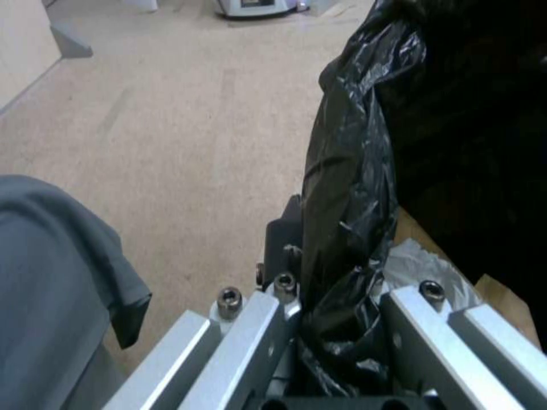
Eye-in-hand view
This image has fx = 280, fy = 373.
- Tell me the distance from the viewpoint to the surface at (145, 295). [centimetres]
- I'd estimate 28.0 centimetres.
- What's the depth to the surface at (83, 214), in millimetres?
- 250 millimetres, roughly.
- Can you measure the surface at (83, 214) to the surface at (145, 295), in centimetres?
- Around 8.0 centimetres.
